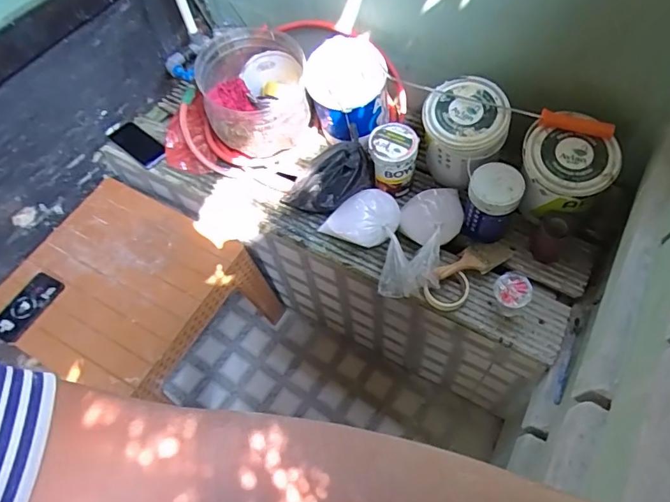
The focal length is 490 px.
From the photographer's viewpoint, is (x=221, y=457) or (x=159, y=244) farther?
(x=159, y=244)

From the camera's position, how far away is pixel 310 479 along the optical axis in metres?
0.24

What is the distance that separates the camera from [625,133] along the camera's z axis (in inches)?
38.73

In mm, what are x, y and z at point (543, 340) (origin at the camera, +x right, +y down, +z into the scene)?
(428, 183, 977)

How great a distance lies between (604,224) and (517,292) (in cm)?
32.9

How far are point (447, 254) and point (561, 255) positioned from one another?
0.25 meters

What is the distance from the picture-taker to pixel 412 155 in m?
1.05

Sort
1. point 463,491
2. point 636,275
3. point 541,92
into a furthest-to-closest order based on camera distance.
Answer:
point 541,92
point 636,275
point 463,491

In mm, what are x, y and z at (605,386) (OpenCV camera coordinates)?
(388, 194, 676)

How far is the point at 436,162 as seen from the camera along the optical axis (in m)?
1.08

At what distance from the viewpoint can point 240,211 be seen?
1208 millimetres

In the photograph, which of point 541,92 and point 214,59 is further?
point 214,59

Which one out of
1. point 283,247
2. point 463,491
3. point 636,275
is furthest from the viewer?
point 283,247

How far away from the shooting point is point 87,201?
4.290ft

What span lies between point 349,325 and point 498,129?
741 mm

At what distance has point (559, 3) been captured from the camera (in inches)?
33.40

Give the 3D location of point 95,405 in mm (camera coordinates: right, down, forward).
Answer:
(-118, 76, 254)

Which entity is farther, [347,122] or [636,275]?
[347,122]

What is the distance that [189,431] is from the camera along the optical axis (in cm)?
25.6

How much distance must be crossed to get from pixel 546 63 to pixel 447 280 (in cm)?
48.9

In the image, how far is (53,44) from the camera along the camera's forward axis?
1033mm

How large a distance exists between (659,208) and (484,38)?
492 millimetres

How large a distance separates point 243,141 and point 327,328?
2.288ft
